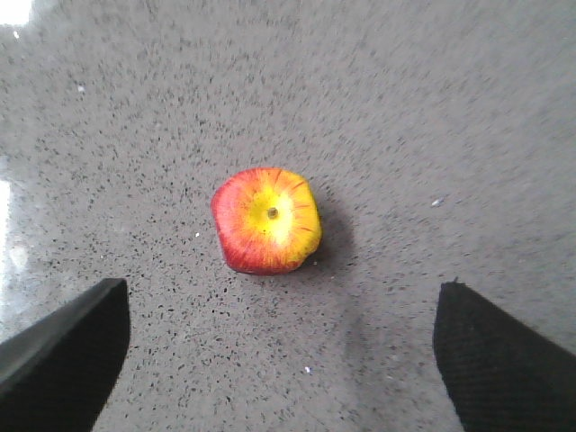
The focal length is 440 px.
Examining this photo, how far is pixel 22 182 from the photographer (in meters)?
0.305

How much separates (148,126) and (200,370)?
0.174 m

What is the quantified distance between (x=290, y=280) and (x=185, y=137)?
0.424 ft

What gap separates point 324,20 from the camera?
1.222ft

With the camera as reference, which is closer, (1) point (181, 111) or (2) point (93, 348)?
(2) point (93, 348)

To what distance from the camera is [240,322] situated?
296mm

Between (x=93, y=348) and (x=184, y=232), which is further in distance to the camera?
(x=184, y=232)

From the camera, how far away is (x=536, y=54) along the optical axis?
0.391 meters

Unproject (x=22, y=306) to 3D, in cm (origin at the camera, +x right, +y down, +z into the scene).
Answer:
(-16.7, 6.6, 28.3)

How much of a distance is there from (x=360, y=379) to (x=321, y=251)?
88 mm

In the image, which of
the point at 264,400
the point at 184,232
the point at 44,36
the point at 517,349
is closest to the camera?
the point at 517,349

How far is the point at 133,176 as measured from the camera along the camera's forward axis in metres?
0.315

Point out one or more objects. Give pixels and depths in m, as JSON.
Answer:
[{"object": "apple", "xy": [266, 220], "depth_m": 0.256}]

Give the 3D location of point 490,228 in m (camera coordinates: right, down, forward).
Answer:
(0.154, 0.020, 0.338)

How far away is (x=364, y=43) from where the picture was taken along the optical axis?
371mm

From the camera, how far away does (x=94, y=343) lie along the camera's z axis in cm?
9.7

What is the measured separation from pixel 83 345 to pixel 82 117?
270 millimetres

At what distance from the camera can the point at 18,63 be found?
0.329 metres
